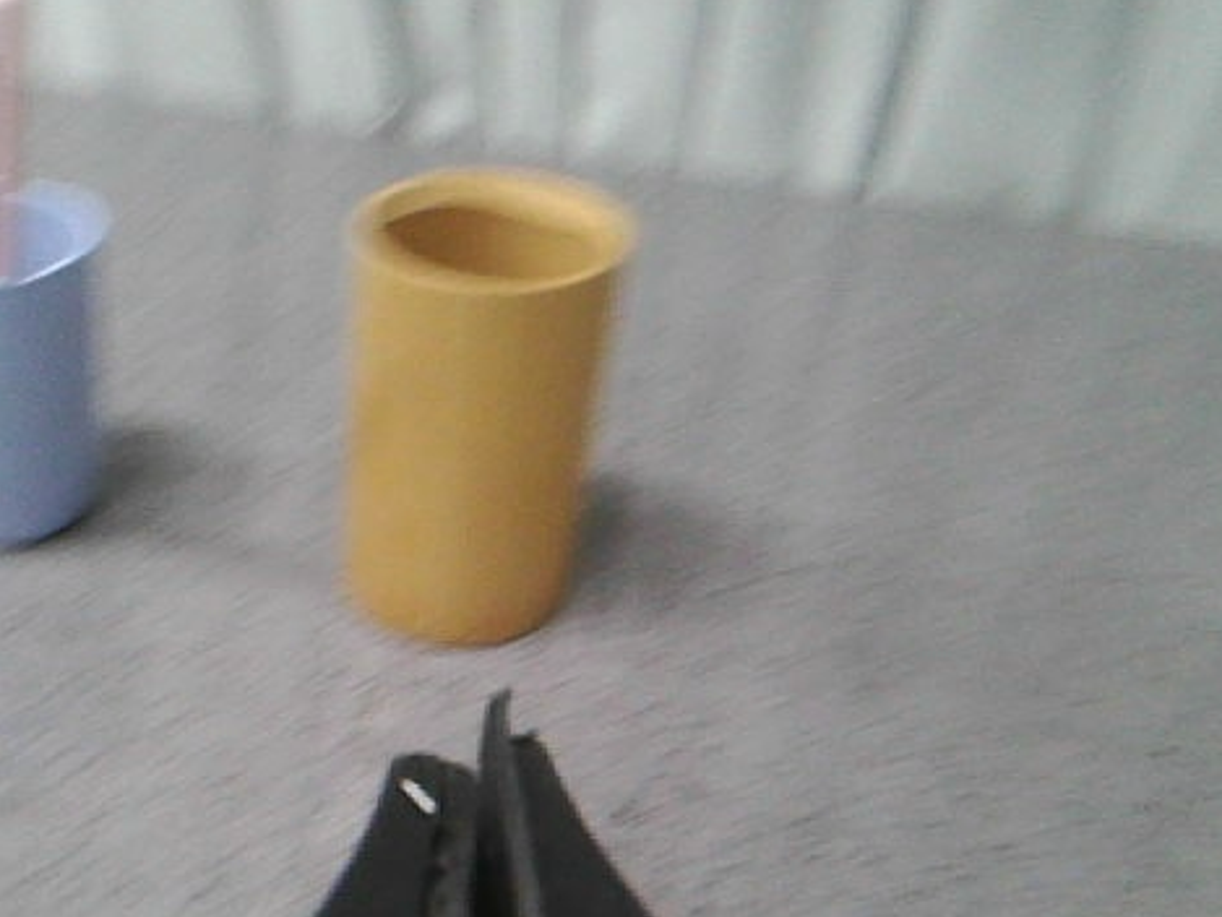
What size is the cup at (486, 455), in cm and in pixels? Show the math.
True size ≈ 15.2 cm
Edges: (481, 642), (494, 171)
Size in the image = √((494 - 481)² + (642 - 171)²) = 471 px
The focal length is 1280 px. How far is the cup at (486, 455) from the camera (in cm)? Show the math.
Distance from the camera = focal length × true size / size in the image = 1280 × 15.2 / 471 = 41.3 cm
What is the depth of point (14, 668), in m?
0.410
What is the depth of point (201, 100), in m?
0.828
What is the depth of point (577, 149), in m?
0.777
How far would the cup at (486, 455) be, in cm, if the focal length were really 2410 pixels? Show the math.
Distance from the camera = focal length × true size / size in the image = 2410 × 15.2 / 471 = 77.8 cm
